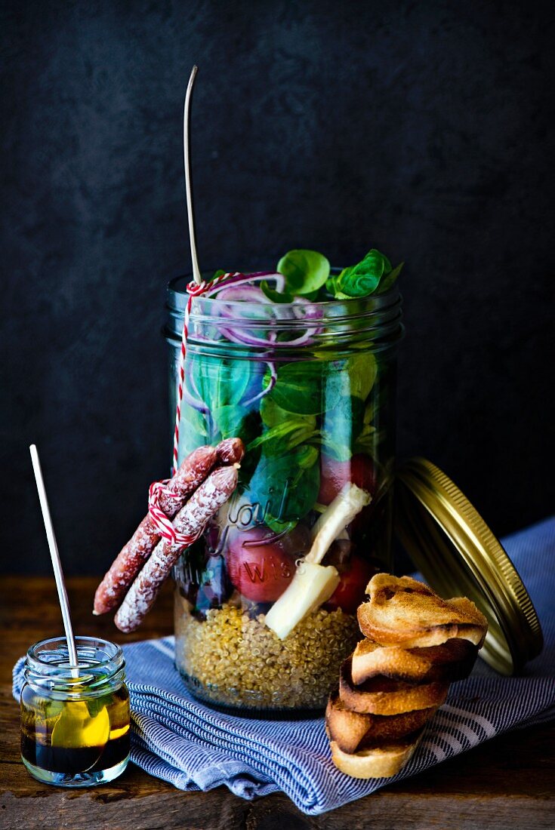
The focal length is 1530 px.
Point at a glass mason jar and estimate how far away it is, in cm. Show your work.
Pixel: (284, 487)
Endpoints: (267, 706), (297, 301)
Apparent size = sqrt((297 - 267)^2 + (706 - 301)^2) = 406 px
Actual size: about 15.0 cm
Distance = focal length * actual size / apparent size = 1530 * 15.0 / 406 = 56.5 cm
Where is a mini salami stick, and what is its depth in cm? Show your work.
Pixel: (151, 530)
Endpoints: (94, 613), (209, 447)
Apparent size = sqrt((209 - 94)^2 + (613 - 447)^2) = 202 px
Actual size: about 7.5 cm
Distance = focal length * actual size / apparent size = 1530 * 7.5 / 202 = 56.8 cm
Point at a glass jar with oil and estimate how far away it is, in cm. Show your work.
Pixel: (74, 713)
Endpoints: (75, 638), (75, 786)
Apparent size = 786 - 638 = 148 px
Actual size: about 5.1 cm
Distance = focal length * actual size / apparent size = 1530 * 5.1 / 148 = 52.7 cm
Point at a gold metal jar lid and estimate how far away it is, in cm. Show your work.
Pixel: (465, 561)
Endpoints: (402, 465), (530, 659)
Apparent size = sqrt((530 - 402)^2 + (659 - 465)^2) = 232 px
Actual size: about 9.2 cm
Distance = focal length * actual size / apparent size = 1530 * 9.2 / 232 = 60.7 cm
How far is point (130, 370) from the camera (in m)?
0.728
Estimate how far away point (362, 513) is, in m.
0.573
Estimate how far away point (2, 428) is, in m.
0.737
